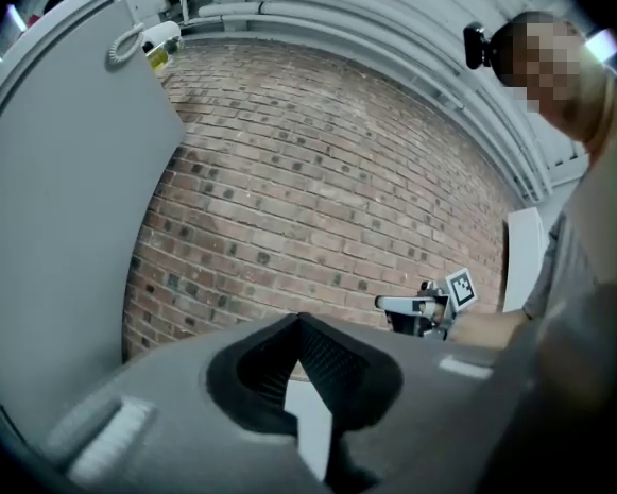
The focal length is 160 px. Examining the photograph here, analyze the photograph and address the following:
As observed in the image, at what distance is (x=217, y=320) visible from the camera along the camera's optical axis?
0.471 meters

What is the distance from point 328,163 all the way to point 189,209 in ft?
1.789

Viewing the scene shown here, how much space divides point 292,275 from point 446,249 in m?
0.756

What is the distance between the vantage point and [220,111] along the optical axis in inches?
19.93

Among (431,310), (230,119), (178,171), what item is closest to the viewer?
(431,310)

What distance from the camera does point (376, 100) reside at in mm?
662

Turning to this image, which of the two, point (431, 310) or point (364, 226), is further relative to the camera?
point (364, 226)

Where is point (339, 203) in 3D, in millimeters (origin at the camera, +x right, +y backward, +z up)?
(114, -571, 159)

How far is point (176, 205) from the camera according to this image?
0.463 meters

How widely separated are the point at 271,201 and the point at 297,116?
41.4 centimetres

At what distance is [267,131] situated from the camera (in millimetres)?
538

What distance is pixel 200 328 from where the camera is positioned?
0.456 meters

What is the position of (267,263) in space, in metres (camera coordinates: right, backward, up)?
(-0.135, -0.514, -0.057)

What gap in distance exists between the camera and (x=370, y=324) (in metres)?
0.568

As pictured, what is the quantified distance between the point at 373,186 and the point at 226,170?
0.571 metres

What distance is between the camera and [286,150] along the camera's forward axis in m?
0.547

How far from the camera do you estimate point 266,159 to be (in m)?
0.532

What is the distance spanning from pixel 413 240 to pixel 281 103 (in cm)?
83.8

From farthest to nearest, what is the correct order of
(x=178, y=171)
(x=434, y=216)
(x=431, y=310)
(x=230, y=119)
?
(x=434, y=216), (x=230, y=119), (x=178, y=171), (x=431, y=310)

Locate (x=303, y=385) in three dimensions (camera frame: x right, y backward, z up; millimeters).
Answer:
(-14, -482, -500)

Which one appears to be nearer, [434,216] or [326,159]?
[326,159]

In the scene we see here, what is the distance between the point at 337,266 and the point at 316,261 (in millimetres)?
74

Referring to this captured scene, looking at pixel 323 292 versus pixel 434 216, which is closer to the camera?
pixel 323 292
